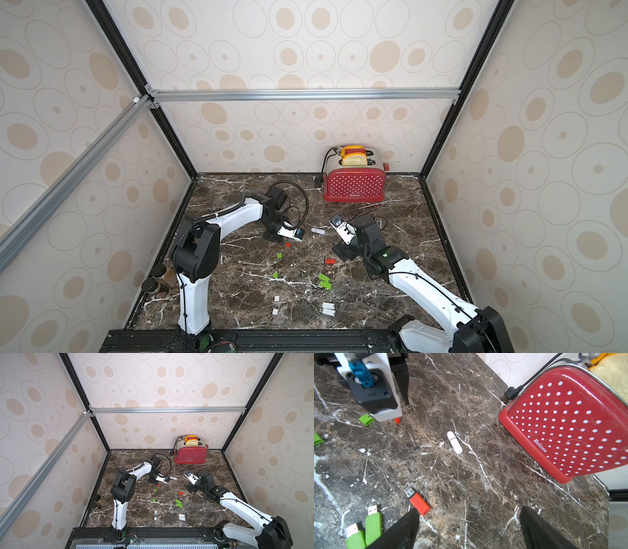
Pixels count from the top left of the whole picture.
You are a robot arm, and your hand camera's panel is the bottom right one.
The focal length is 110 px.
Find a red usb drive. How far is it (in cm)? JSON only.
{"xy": [419, 504], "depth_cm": 20.1}
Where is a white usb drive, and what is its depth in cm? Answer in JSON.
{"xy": [455, 444], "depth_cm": 26.7}
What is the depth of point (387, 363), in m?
0.119
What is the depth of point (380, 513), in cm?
18.3
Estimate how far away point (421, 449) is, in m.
0.246
